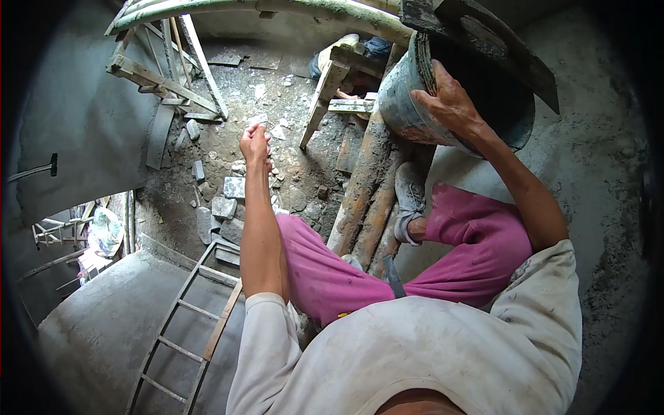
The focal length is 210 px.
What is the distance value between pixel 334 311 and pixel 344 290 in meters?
0.064

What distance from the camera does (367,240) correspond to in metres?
0.716

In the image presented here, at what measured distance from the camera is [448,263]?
0.360m

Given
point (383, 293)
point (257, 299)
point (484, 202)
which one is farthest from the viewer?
point (383, 293)

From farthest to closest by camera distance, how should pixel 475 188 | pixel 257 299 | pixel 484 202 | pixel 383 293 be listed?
pixel 475 188 > pixel 383 293 > pixel 484 202 > pixel 257 299

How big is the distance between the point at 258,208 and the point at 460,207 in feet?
1.269

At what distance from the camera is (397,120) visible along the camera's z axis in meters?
0.505

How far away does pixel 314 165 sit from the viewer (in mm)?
2083

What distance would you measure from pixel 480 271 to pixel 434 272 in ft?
0.398

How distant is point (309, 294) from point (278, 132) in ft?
6.247

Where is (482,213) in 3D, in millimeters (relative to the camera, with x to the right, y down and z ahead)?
(262, 2, 302)

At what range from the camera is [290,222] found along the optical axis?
41.0cm

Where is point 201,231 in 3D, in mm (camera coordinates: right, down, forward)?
(-1451, 221, 2048)

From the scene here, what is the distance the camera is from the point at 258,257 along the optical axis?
1.048ft

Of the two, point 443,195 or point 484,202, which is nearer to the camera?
point 484,202

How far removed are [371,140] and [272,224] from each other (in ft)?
1.414

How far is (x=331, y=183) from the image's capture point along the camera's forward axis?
2107 mm

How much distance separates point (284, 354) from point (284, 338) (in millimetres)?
23

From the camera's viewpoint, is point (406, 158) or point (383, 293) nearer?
point (383, 293)

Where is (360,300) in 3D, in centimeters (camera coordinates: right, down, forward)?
(5.6, 17.6, 39.3)

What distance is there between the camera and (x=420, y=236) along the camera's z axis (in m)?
0.572

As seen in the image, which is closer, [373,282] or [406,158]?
[373,282]

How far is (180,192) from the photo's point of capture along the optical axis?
6.855 feet
